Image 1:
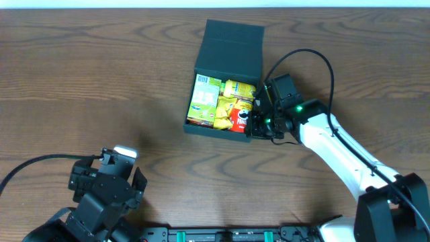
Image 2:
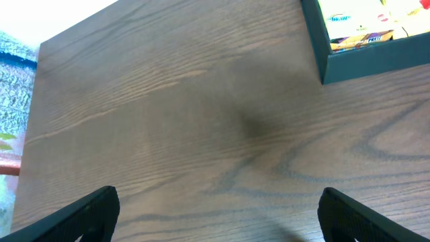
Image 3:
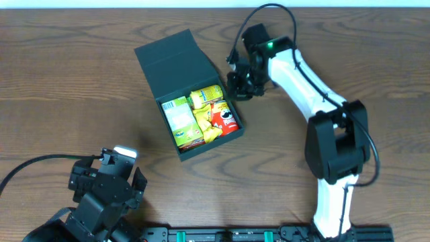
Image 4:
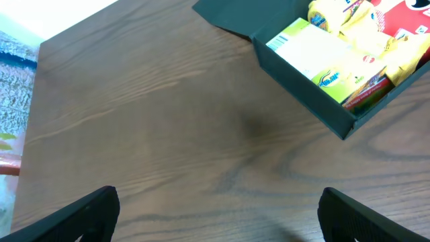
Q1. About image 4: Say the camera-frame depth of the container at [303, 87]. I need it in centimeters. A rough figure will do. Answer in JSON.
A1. {"estimate_cm": 30}

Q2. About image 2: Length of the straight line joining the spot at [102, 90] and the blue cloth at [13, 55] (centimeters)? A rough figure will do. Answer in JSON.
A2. {"estimate_cm": 31}

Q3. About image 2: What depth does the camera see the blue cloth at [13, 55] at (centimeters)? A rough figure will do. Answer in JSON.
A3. {"estimate_cm": 59}

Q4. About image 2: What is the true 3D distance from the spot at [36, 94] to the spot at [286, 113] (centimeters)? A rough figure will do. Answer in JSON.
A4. {"estimate_cm": 66}

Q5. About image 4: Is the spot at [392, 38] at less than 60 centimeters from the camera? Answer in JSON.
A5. {"estimate": true}

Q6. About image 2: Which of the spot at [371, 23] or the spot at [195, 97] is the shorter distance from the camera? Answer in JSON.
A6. {"estimate": "spot at [371, 23]"}

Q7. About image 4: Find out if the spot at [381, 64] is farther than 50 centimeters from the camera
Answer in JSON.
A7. {"estimate": false}

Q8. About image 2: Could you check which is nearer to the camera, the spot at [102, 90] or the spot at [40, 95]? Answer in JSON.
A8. {"estimate": "spot at [102, 90]"}

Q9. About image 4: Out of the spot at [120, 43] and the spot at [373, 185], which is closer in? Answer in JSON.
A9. {"estimate": "spot at [373, 185]"}

